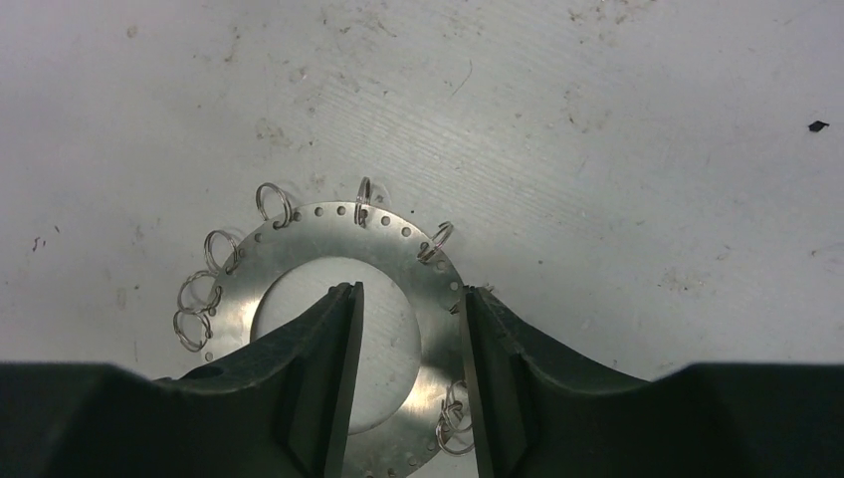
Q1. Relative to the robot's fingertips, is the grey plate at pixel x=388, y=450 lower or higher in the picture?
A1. Lower

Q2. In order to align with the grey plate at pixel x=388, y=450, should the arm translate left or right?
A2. Left

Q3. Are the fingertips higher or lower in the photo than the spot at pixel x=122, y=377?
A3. Higher

